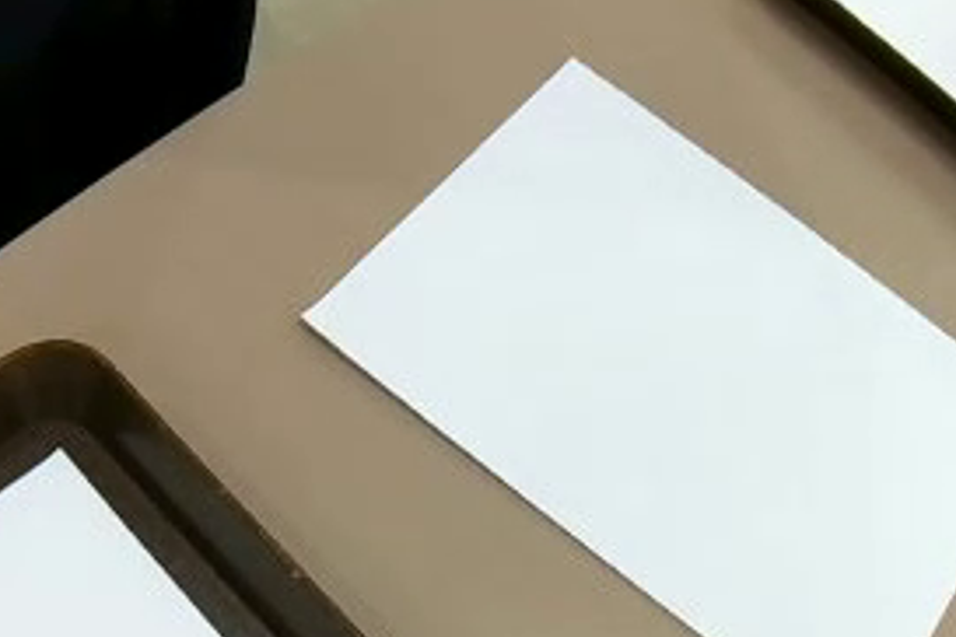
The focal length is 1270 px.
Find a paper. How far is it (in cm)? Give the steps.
Position in the image: (656, 355)
Edge pixels: (439, 187), (953, 586)
Size in the image = sqrt((953 - 439)^2 + (586 - 187)^2) = 651 px
Physical size ≈ 29.4 cm
Depth = focal length * physical size / size in the image = 1270 * 29.4 / 651 = 57.4 cm
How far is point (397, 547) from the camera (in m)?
0.50
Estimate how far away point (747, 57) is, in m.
0.65
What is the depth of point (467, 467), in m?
0.52
